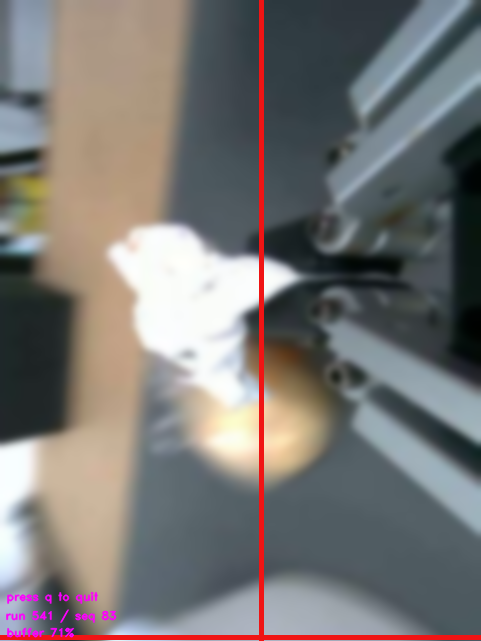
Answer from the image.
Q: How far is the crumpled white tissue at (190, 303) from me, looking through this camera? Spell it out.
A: eleven centimetres
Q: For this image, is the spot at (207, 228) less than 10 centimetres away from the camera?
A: nope
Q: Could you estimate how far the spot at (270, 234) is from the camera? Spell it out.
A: eleven centimetres
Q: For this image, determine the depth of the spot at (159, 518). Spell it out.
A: thirty-three centimetres
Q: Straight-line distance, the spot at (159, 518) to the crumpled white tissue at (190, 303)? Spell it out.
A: thirty-one centimetres
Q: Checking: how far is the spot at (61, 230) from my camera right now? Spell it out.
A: forty-four centimetres
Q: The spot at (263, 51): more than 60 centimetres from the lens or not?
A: nope
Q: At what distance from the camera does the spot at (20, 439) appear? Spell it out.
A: forty-four centimetres
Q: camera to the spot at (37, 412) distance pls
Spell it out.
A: forty-four centimetres
